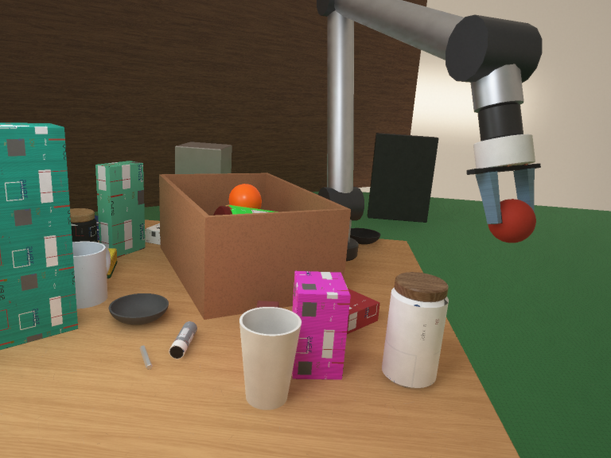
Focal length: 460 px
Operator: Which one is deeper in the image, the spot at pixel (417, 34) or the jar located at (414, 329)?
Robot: the spot at pixel (417, 34)
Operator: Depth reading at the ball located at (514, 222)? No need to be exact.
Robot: approximately 0.57m
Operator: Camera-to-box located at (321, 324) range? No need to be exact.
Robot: approximately 0.58m
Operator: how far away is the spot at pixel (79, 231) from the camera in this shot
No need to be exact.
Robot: approximately 0.93m
